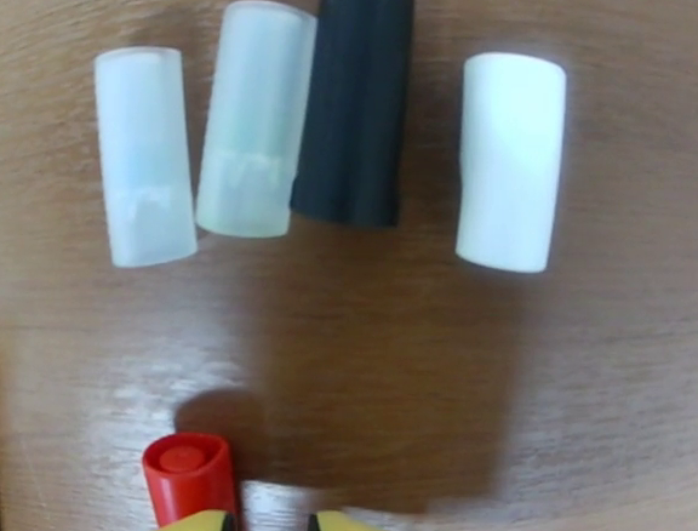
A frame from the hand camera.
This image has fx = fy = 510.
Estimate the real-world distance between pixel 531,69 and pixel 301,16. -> 3.5 centimetres.
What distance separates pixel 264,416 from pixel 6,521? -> 10.4 centimetres.
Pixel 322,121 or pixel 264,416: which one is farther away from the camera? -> Pixel 264,416.
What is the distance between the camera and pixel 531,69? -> 6.8 centimetres.
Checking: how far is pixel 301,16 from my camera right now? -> 7.0 centimetres.
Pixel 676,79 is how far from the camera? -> 7.6 centimetres.
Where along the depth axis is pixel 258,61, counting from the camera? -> 7.1 centimetres.
